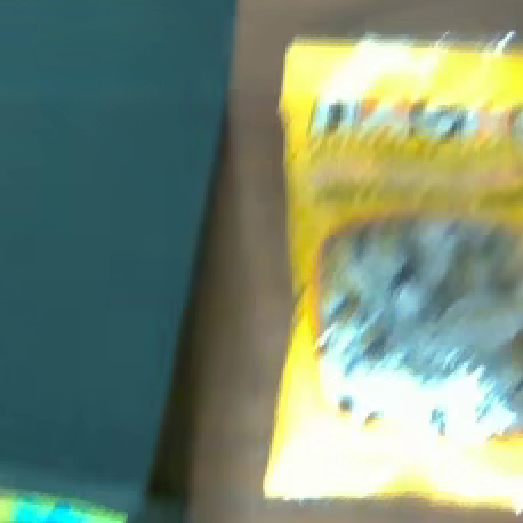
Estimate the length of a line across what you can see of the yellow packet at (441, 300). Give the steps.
True span ≈ 16.6 cm
Endpoints: (433, 500), (453, 41)
Span in pixels = √((453 − 433)² + (500 − 41)²) = 459 px
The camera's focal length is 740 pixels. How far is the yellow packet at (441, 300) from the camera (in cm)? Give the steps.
Distance = focal length × true span / span in pixels = 740 × 16.6 / 459 = 26.8 cm
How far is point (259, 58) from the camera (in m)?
0.33
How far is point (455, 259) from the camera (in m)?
0.25
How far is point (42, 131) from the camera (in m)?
0.31
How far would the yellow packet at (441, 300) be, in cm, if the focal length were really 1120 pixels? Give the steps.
Distance = focal length × true span / span in pixels = 1120 × 16.6 / 459 = 40.5 cm
